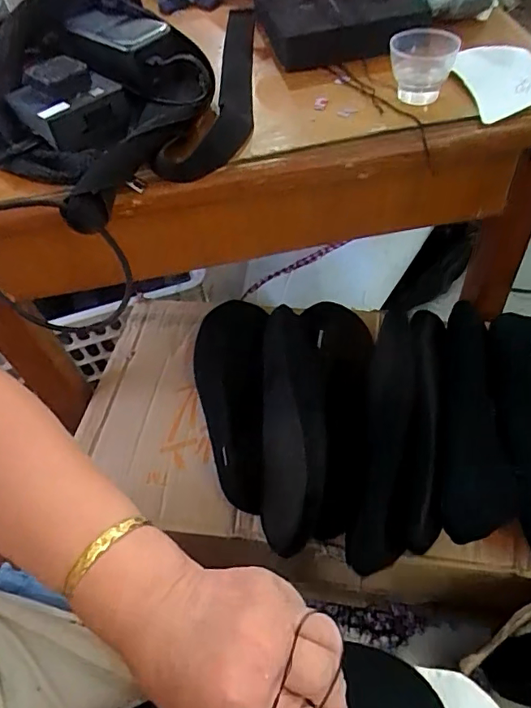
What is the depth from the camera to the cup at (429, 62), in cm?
44.4
